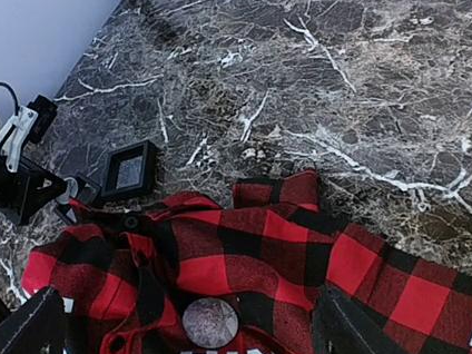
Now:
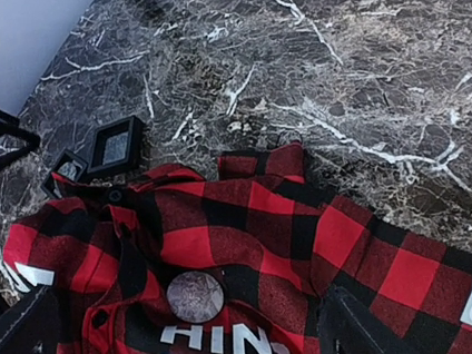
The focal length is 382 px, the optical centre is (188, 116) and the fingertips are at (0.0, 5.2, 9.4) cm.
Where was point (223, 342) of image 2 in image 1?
out of view
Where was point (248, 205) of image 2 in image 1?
[263, 233]
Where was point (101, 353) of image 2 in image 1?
out of view
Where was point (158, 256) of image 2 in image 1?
[174, 283]
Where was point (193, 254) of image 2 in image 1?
[209, 281]
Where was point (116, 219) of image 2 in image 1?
[134, 248]
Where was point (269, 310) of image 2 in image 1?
[283, 336]
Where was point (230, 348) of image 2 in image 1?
out of view
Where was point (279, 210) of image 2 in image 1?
[294, 238]
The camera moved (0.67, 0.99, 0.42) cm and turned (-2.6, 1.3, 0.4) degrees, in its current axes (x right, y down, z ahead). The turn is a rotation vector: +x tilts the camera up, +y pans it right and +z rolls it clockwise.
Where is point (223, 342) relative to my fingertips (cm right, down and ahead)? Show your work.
Match in image 1: out of view, so can't triangulate
Depth by eye ≈ 22.6 cm
Right of the camera ≈ 2.3 cm
Down from the camera ≈ 15.3 cm
Offset = (right, down, depth) - fingertips = (2.3, 15.3, 22.6) - (0.0, 5.2, 9.4) = (2.3, 10.1, 13.2) cm
Would the fingertips close on that exact spot? no
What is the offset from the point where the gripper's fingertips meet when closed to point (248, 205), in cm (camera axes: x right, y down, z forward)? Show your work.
Match in image 1: (263, 233)
Lens distortion: small
With the camera's turn undone = (263, 233) rotated by (2.6, -1.3, -0.4) degrees = (254, 213)
Disparity in y = 213 - 205 = 8 px, too small to triangulate
Depth by eye ≈ 29.9 cm
Right of the camera ≈ 4.8 cm
Down from the camera ≈ 7.2 cm
Offset = (right, down, depth) - fingertips = (4.8, 7.2, 29.9) - (0.0, 5.2, 9.4) = (4.8, 2.0, 20.5) cm
Would the fingertips close on that exact spot? no
